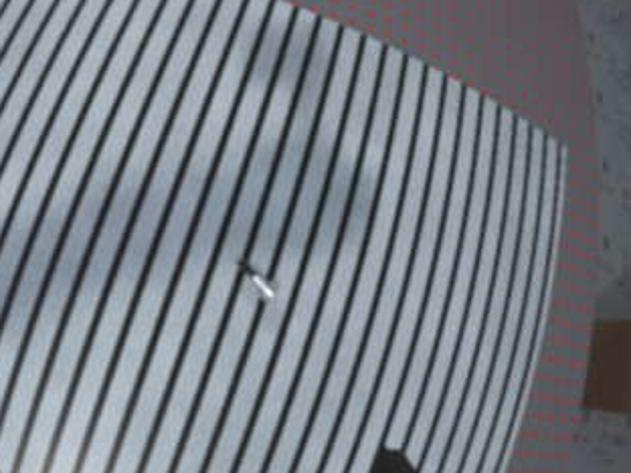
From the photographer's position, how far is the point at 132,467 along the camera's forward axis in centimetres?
30.7

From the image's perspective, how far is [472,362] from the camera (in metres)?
0.410

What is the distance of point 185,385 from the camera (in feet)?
1.081

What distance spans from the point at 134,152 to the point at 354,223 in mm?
176

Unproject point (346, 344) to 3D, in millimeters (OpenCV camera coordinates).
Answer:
(25, 81, 374)

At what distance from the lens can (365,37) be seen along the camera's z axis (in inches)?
16.98

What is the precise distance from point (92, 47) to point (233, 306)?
23.2 cm

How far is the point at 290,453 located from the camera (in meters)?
0.346

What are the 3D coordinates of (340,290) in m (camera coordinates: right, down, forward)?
(0.020, 0.040, 0.380)

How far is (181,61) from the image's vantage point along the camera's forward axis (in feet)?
1.215

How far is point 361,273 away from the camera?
1.271ft

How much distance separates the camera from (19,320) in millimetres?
298

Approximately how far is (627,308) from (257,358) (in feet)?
5.481

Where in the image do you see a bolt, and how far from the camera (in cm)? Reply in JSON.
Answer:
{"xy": [259, 279], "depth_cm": 34.8}
